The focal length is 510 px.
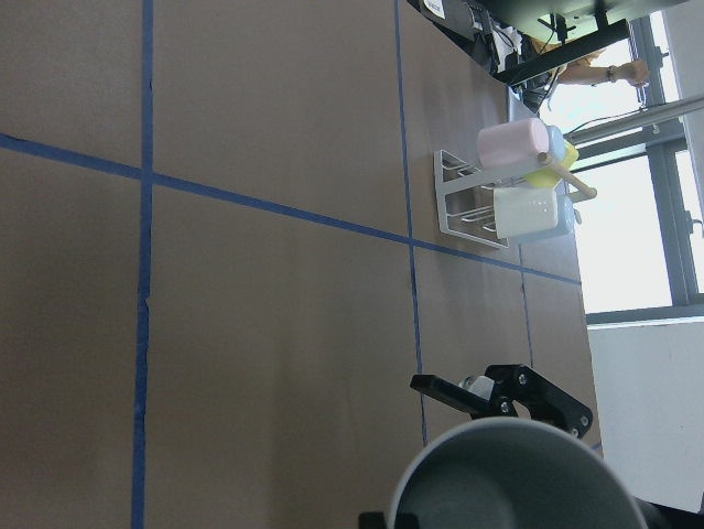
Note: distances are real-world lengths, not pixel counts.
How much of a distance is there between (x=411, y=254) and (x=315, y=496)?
34.4 centimetres

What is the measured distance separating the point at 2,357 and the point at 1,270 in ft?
0.184

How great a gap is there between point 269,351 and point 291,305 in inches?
2.17

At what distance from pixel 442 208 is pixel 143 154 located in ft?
1.588

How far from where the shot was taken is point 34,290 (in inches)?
13.56

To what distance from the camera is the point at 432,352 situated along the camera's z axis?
0.721 m

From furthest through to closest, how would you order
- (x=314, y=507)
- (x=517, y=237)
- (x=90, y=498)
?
(x=517, y=237)
(x=314, y=507)
(x=90, y=498)

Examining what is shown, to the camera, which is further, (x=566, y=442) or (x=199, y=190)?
(x=199, y=190)

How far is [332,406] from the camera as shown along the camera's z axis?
1.802 feet

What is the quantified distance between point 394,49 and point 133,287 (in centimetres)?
55.3

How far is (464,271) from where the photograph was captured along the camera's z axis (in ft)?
2.729

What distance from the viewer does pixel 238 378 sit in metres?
0.461

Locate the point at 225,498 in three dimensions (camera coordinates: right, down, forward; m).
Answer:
(-0.107, 0.198, 0.432)

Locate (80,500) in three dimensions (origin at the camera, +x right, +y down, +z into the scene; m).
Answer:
(-0.184, 0.161, 0.346)

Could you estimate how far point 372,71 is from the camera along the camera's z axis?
0.712 meters

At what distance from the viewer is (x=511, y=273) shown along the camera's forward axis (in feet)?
3.230

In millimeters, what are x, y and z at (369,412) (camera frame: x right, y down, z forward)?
(20, 172, 595)

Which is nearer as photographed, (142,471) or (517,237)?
(142,471)

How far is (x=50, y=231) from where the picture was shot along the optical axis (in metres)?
0.358

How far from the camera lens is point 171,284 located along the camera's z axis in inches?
16.69

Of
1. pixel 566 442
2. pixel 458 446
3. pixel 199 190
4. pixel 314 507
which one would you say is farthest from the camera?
pixel 314 507

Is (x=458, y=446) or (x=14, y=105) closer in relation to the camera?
(x=458, y=446)

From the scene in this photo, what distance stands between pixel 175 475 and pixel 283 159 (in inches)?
12.66
